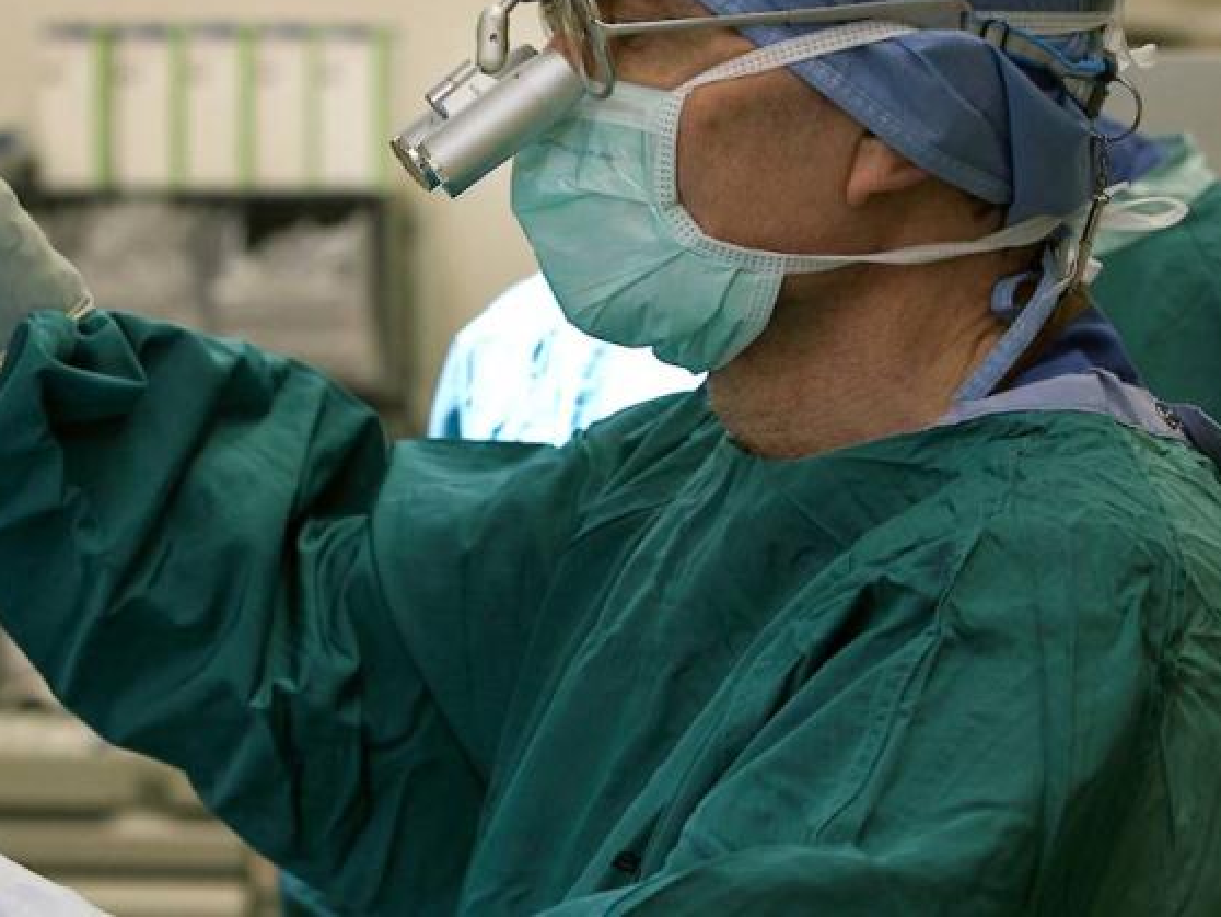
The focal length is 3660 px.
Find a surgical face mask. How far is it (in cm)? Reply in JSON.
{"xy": [653, 233], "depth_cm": 136.2}
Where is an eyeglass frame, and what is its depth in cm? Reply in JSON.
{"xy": [904, 9], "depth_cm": 131.8}
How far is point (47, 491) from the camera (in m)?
1.462
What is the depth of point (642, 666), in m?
1.353
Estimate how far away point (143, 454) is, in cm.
148.8
